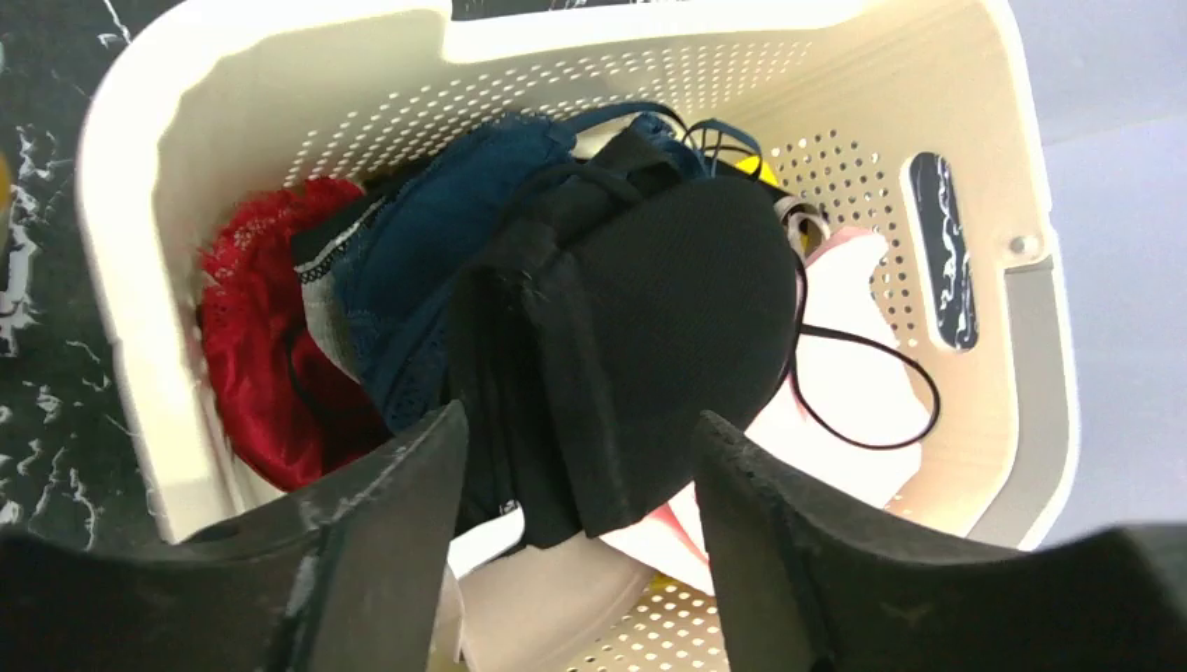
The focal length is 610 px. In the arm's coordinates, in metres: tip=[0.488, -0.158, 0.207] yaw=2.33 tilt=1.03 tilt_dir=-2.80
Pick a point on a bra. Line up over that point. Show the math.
Bra: pixel (657, 324)
Where the gripper would land: (507, 407)
Gap right in the image ~ 0.045 m
Gap up in the image ~ 0.026 m
Image right, in the arm's axes = (cos(yaw), sin(yaw)) = (cos(2.33), sin(2.33)) = (-0.688, 0.725)
Image up, in the arm's axes = (-sin(yaw), cos(yaw)) = (-0.725, -0.688)
Move = gap right * image right + gap up * image up = 0.045 * (-0.688, 0.725) + 0.026 * (-0.725, -0.688) = (-0.050, 0.015) m
Goal = tip + move = (0.488, -0.158) + (-0.050, 0.015) = (0.438, -0.143) m
Length of the move = sqrt((-0.050)**2 + 0.015**2) = 0.052 m
Lined up already (within 0.02 m)? 0.052 >= 0.02, so no
